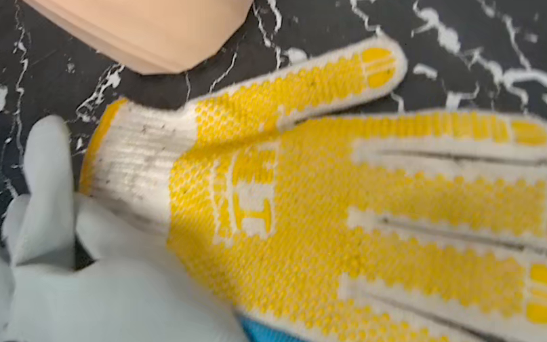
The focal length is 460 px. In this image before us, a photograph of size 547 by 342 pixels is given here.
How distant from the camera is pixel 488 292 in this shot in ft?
0.574

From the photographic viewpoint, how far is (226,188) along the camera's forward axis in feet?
0.695

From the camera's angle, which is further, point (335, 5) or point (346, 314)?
point (335, 5)

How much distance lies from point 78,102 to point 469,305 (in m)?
0.248

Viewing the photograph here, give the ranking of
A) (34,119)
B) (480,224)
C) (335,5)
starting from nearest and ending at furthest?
(480,224) → (335,5) → (34,119)

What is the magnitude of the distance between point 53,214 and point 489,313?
0.183 metres

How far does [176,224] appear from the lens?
229mm

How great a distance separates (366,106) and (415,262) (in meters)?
0.072

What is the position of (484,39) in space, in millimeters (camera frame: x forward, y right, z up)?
(214, 100, 59)

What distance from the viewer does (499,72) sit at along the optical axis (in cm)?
20.6

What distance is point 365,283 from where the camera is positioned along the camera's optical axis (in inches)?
7.54

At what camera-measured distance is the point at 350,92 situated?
8.69 inches

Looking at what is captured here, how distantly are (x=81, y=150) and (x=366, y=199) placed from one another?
180 mm

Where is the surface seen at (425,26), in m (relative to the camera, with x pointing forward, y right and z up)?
(0.226, 0.076, 0.069)

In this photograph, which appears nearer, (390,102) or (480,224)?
(480,224)

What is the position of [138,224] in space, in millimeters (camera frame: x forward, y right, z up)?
(231, -68, -23)

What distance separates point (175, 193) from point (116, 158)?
1.66 inches

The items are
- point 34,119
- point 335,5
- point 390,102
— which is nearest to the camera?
point 390,102

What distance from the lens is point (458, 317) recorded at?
0.582ft

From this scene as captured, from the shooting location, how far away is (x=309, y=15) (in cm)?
25.2

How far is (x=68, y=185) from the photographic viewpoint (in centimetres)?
21.4

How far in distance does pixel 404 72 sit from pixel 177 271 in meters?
0.137

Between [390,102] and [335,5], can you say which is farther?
[335,5]
